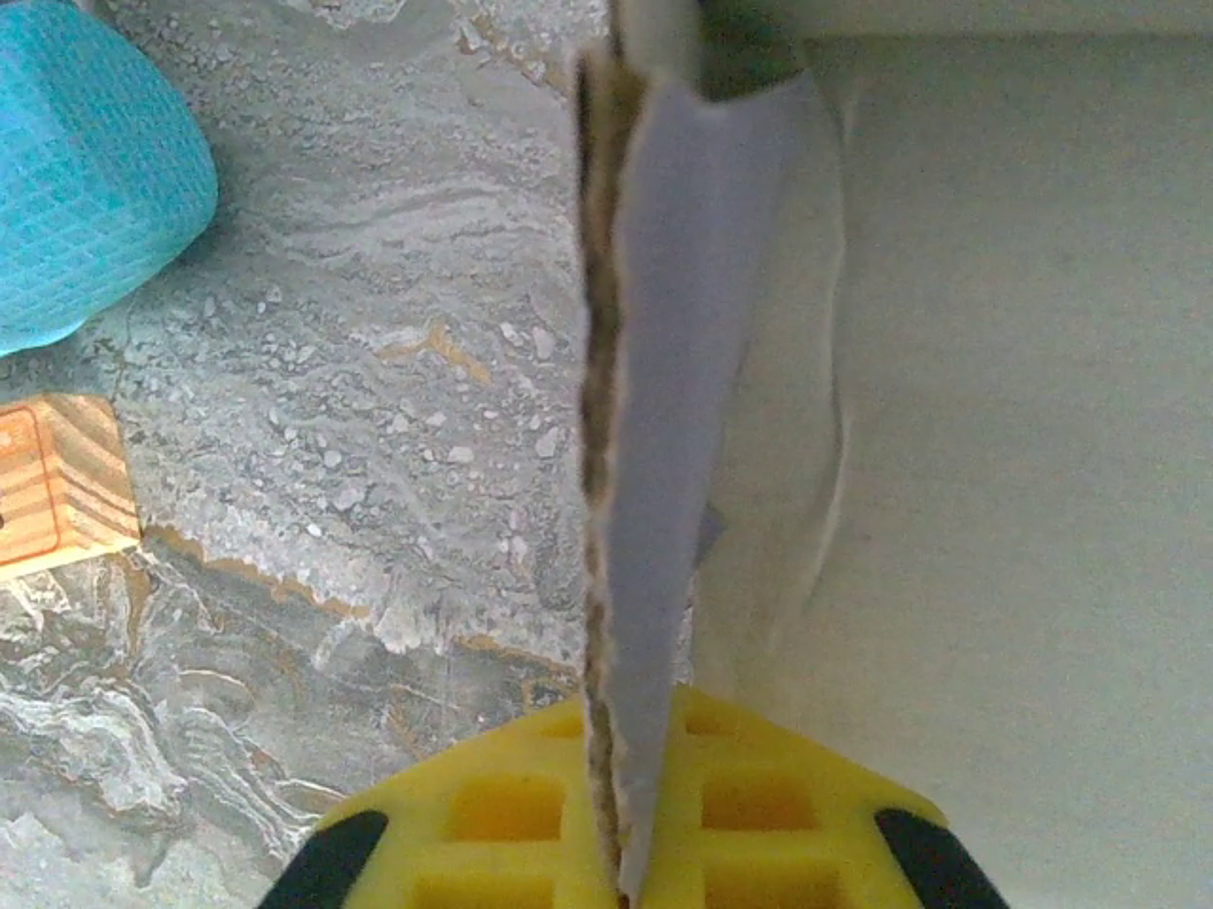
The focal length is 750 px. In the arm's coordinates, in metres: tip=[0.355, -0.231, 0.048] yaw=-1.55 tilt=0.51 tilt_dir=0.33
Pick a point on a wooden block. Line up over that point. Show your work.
Wooden block: at (57, 485)
Spot straight below the gripper: (657, 675)
Offset right in the image ≈ -0.103 m
Offset up in the image ≈ 0.032 m
Image right, in the arm's axes = (cos(yaw), sin(yaw)) = (cos(-1.55), sin(-1.55)) = (0.021, -1.000)
Image up, in the arm's axes = (-sin(yaw), cos(yaw)) = (1.000, 0.021)
Move = offset right * image right + offset up * image up = -0.103 * (0.021, -1.000) + 0.032 * (1.000, 0.021) = (0.030, 0.104) m
Goal = tip + move = (0.355, -0.231) + (0.030, 0.104) = (0.385, -0.127) m
Length of the move = sqrt(0.030^2 + 0.104^2) = 0.108 m
Lined up to begin with (within 0.02 m)? 0.108 >= 0.02, so no
